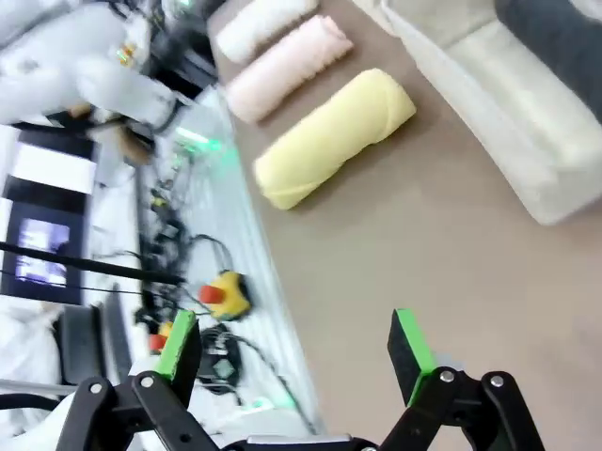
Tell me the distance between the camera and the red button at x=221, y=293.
roughly 65.0 centimeters
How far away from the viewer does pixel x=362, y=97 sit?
roughly 35.6 centimeters
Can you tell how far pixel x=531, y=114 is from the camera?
roughly 29.7 centimeters
